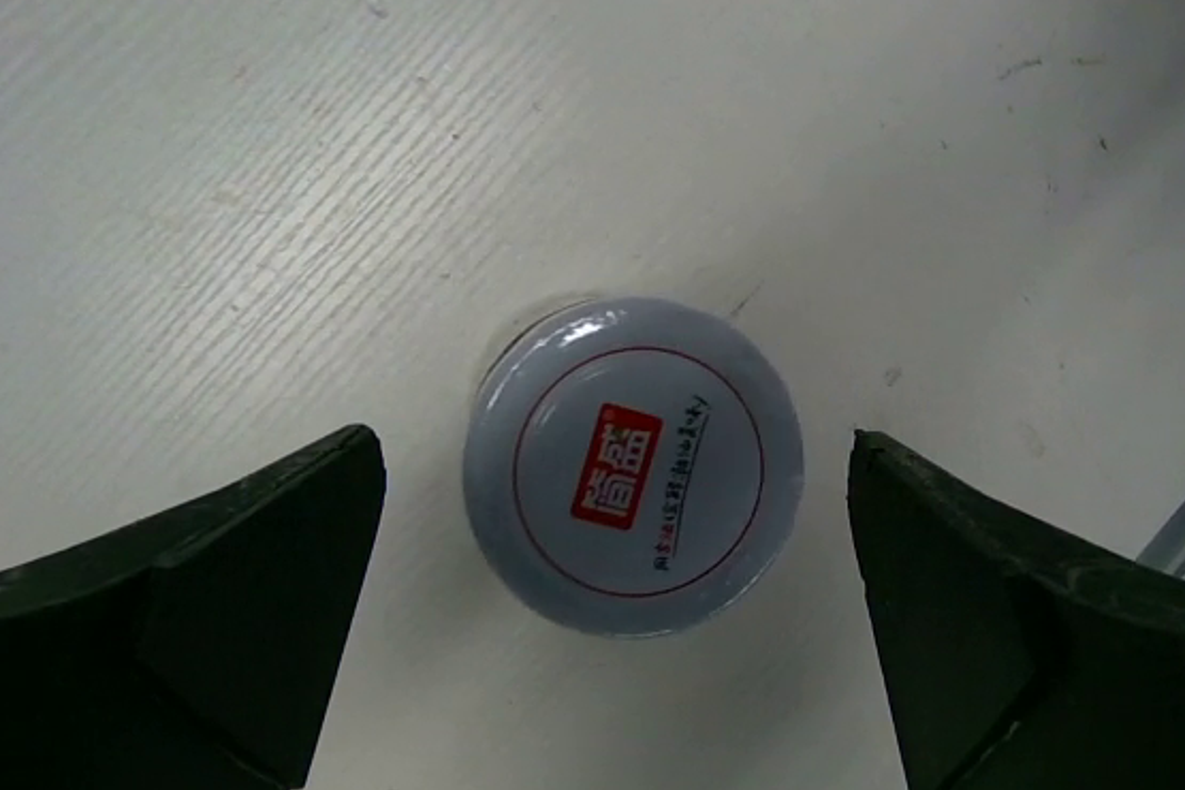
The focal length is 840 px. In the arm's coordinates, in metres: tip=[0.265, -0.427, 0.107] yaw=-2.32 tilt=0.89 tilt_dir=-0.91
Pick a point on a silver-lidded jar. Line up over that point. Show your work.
Silver-lidded jar: pixel (633, 464)
Where the gripper would land: (611, 448)
Offset right in the image ≈ 0.003 m
Offset up in the image ≈ -0.002 m
Image right, in the arm's axes = (cos(yaw), sin(yaw)) = (cos(-2.32), sin(-2.32)) = (-0.681, -0.732)
Image up, in the arm's axes = (-sin(yaw), cos(yaw)) = (0.732, -0.681)
Move = offset right · image right + offset up · image up = 0.003 · (-0.681, -0.732) + (-0.002) · (0.732, -0.681) = (-0.004, -0.001) m
Goal = tip + move = (0.265, -0.427) + (-0.004, -0.001) = (0.261, -0.428) m
Distance to move = √((-0.004)² + (-0.001)²) = 0.004 m
Lined up already (within 0.02 m)? 0.004 < 0.02, so yes
